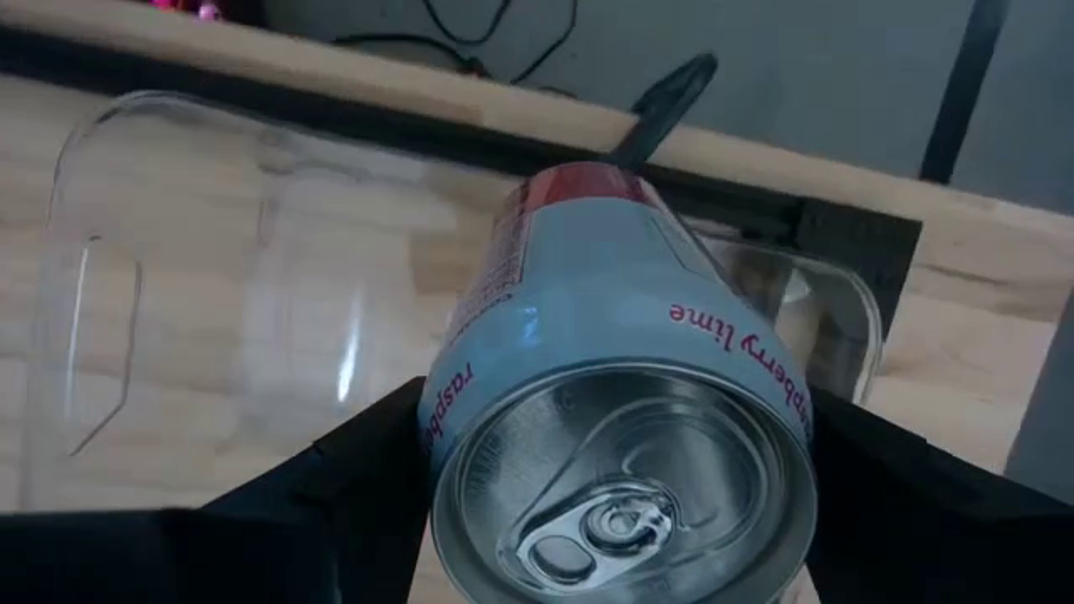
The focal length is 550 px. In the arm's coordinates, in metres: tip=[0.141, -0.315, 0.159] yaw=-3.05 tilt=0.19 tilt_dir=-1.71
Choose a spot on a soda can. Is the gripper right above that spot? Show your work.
Soda can: at (616, 411)
Where the gripper would land: (593, 396)
Offset right in the picture ≈ -0.001 m
Offset up in the picture ≈ 0.009 m, after correcting for the viewing angle (in raw pixels, the point is below the landing spot)
Picture right, in the arm's axes = (cos(yaw), sin(yaw)) = (cos(-3.05), sin(-3.05)) = (-0.996, -0.091)
Picture up, in the arm's axes = (-sin(yaw), cos(yaw)) = (0.091, -0.996)
Move = offset right · picture right + offset up · picture up = -0.001 · (-0.996, -0.091) + 0.009 · (0.091, -0.996) = (0.002, -0.009) m
Target = tip + move = (0.141, -0.315) + (0.002, -0.009) = (0.143, -0.324) m
Length of the move = √(0.002² + (-0.009)²) = 0.009 m
Lined up (within 0.02 m)? 0.009 < 0.02, so yes
